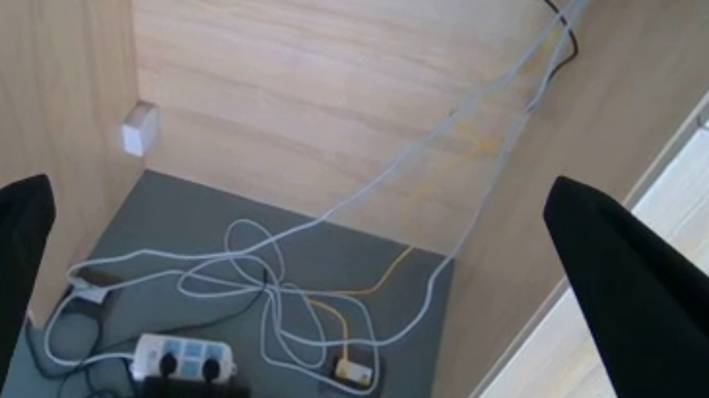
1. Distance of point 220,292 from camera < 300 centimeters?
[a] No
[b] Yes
[b]
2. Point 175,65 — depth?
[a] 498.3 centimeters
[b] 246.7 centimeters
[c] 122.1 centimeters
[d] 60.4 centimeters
[c]
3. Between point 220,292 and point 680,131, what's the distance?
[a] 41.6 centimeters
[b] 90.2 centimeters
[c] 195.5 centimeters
[b]
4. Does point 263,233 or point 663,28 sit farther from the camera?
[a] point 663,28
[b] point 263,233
[b]
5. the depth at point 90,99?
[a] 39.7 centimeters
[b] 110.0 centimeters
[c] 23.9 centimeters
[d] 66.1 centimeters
[b]
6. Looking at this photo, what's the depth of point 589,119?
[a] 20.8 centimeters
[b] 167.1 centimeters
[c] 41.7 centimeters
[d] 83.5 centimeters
[d]
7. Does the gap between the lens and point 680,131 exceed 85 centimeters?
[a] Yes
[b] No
[b]
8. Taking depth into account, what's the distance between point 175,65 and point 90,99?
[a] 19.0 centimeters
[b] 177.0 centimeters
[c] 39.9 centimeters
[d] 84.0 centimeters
[a]
